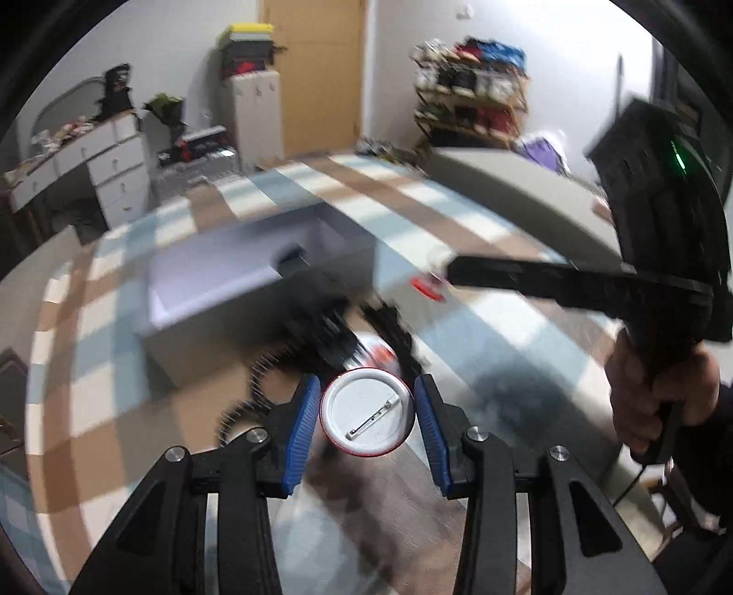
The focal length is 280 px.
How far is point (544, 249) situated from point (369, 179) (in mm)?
317

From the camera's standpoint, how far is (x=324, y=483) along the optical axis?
140mm

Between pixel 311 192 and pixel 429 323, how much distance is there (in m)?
0.308

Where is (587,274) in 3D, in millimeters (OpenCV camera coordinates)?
(84, -15, 82)

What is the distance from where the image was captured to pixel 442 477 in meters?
0.068

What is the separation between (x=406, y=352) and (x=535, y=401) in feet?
0.358

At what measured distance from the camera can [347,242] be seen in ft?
0.778

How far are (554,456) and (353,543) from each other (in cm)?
11.6

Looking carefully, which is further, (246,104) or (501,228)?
(246,104)

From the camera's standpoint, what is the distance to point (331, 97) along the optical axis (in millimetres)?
1763

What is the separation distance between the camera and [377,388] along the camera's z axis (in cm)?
12.4

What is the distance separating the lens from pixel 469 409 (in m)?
0.176

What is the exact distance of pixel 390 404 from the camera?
11.9 cm

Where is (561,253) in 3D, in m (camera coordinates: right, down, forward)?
(0.302, -0.091, 0.354)

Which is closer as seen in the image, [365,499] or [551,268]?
[551,268]

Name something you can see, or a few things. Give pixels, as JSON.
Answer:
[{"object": "checked cloth", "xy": [115, 398]}]

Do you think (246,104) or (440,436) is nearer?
(440,436)

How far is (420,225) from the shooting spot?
348mm
